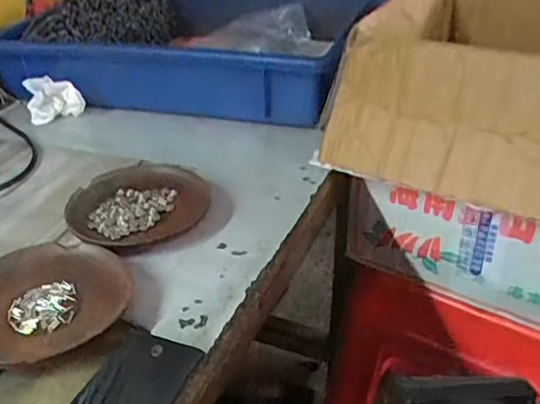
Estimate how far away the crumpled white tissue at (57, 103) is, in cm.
63.0
